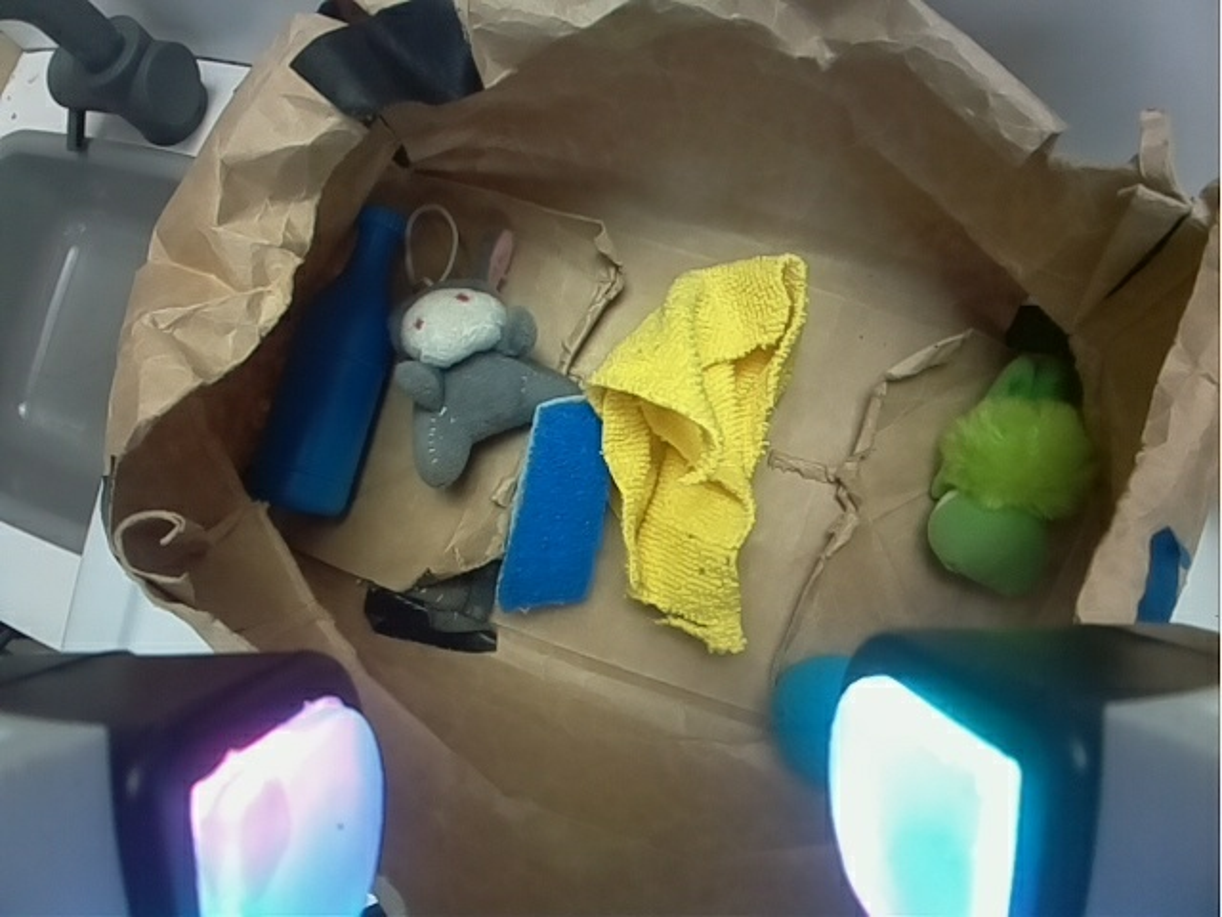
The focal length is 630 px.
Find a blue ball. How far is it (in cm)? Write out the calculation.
Location: (806, 703)
Endpoints: (792, 770), (814, 658)
Apparent size = √((814 − 792)² + (770 − 658)²) = 114 px
Actual size ≈ 3.5 cm
Distance from the camera = focal length × actual size ÷ apparent size = 630 × 3.5 ÷ 114 = 19.3 cm
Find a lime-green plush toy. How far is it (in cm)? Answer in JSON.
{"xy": [1009, 478], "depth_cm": 18.8}
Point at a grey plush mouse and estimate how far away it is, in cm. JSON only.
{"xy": [459, 373], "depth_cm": 20.1}
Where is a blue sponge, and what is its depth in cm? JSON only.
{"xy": [560, 505], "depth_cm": 19.8}
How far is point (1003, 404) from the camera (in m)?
0.19
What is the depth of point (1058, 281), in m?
0.16
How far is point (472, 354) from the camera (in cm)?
20.1
